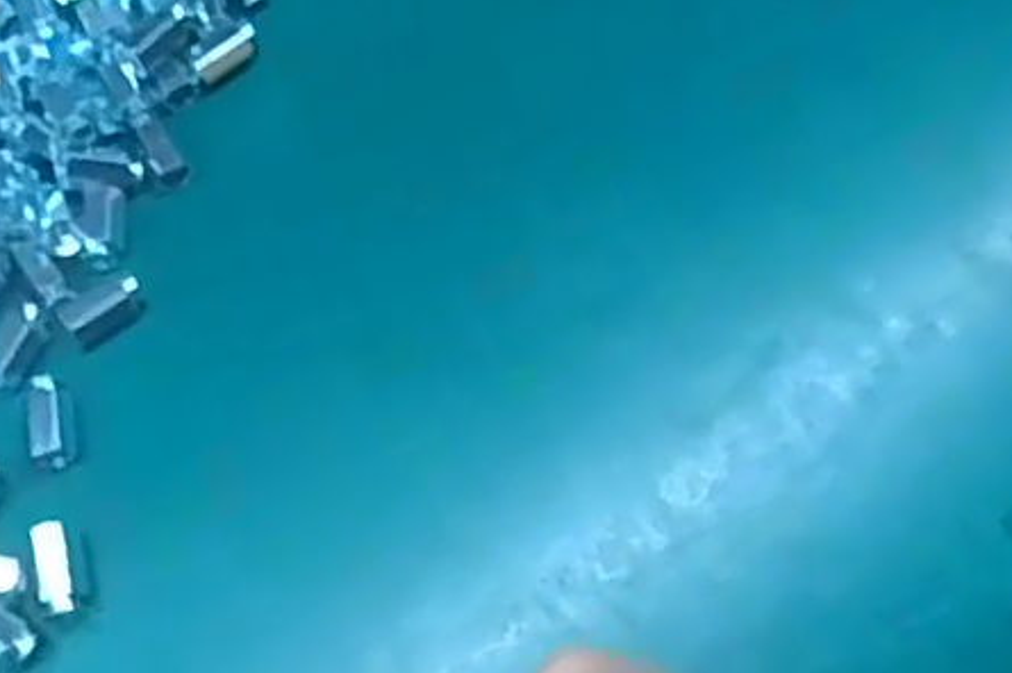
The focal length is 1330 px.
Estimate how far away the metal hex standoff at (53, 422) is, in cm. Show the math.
Opposite edges: (41, 375), (54, 469)
Physical size ≈ 2.4 cm
Apparent size = √((54 - 41)² + (469 - 375)²) = 95 px
Distance = focal length × physical size / apparent size = 1330 × 2.4 / 95 = 33.6 cm
